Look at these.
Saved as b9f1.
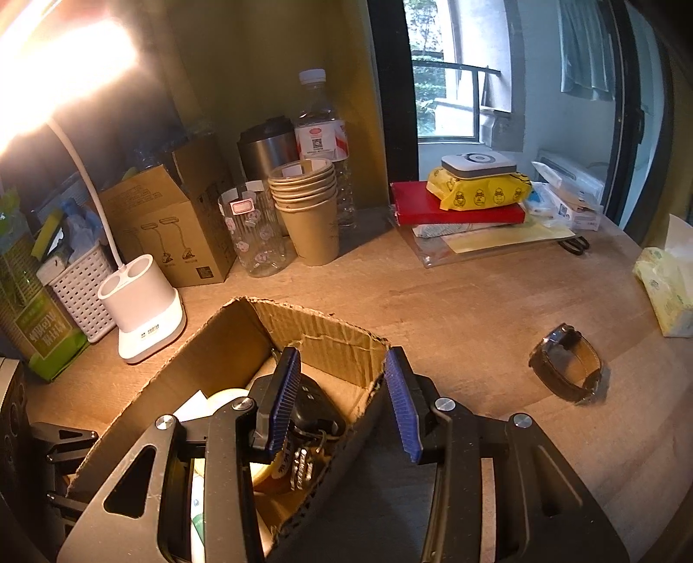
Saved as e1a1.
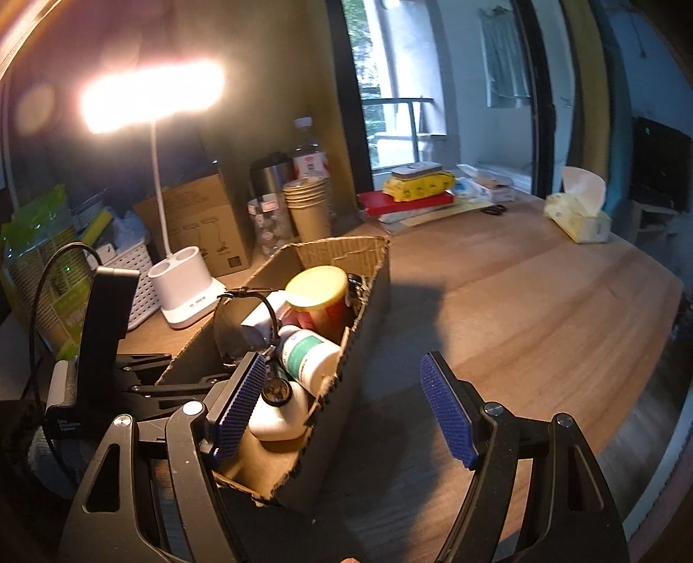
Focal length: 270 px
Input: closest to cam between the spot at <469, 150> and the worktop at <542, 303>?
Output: the worktop at <542, 303>
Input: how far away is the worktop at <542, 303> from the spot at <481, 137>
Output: 2.429 metres
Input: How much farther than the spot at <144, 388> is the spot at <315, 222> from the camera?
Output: 0.303 metres
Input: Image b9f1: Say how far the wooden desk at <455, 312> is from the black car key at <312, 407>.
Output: 0.163 metres
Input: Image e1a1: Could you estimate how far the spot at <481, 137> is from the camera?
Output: 1.957 metres
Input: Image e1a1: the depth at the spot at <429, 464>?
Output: 0.145 metres
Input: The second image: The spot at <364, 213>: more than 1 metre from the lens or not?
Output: no
